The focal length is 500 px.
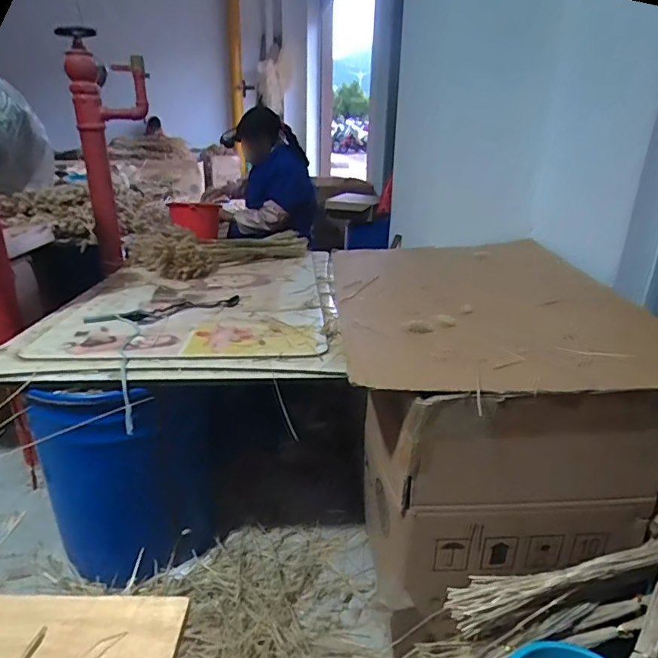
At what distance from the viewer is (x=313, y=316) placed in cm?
120.3

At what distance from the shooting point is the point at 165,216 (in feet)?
7.40

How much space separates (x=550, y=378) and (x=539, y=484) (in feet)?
0.57

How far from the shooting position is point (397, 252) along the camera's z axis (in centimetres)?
131.9

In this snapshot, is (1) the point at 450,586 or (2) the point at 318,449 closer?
(1) the point at 450,586

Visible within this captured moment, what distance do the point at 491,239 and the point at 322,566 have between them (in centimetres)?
112.3

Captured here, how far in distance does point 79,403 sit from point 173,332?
0.26 metres

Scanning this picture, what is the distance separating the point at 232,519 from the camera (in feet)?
3.89

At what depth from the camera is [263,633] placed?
2.997 ft

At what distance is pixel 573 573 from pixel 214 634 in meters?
0.62

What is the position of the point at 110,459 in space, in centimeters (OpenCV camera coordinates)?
(-42.4, 25.3, 95.6)

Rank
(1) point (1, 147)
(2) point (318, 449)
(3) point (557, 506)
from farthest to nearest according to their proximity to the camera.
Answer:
(2) point (318, 449) > (1) point (1, 147) > (3) point (557, 506)

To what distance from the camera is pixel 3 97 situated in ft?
3.42

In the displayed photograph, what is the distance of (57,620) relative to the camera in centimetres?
38.1

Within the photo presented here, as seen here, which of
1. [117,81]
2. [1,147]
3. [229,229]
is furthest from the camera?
[229,229]

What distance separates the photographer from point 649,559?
2.347 ft

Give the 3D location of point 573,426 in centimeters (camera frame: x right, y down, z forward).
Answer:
(35.3, 14.1, 72.5)

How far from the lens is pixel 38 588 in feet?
3.39

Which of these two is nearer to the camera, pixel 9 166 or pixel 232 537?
pixel 9 166

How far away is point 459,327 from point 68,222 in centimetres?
178.5

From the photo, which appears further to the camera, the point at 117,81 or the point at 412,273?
the point at 117,81

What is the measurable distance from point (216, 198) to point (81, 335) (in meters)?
1.93

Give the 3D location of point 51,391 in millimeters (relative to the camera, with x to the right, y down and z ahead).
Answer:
(-497, 111, 878)
